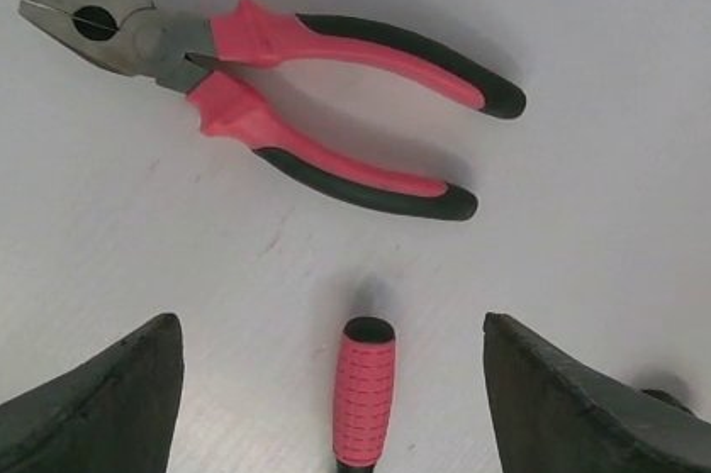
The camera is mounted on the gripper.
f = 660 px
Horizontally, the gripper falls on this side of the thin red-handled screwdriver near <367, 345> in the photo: left
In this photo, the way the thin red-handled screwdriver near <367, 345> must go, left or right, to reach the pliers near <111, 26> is left.
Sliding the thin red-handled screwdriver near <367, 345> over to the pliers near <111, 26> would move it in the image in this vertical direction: up.
